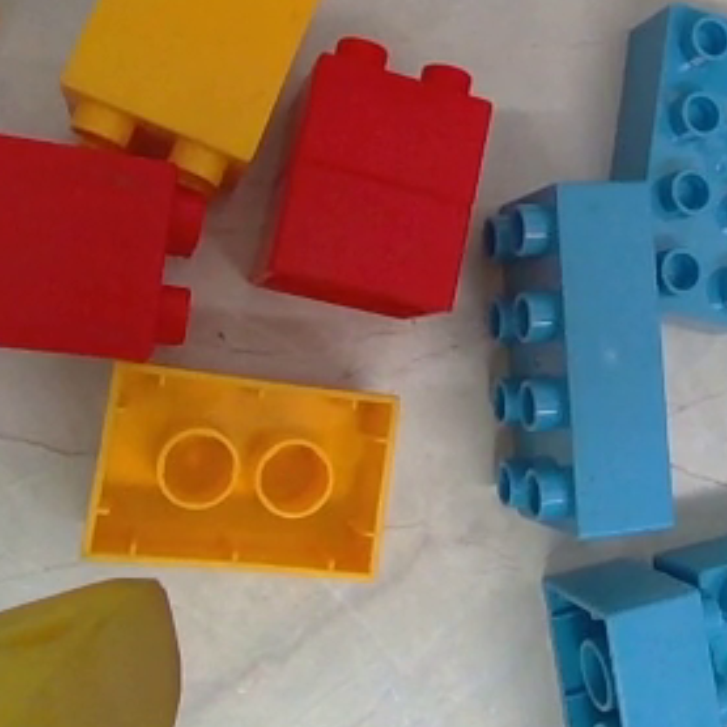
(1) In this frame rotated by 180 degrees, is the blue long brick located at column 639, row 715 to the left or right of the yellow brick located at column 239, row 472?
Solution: left
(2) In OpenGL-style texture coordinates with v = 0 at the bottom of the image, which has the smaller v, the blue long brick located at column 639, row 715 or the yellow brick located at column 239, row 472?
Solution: the blue long brick
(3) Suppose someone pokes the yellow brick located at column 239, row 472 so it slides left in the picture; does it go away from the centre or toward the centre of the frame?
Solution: away from the centre
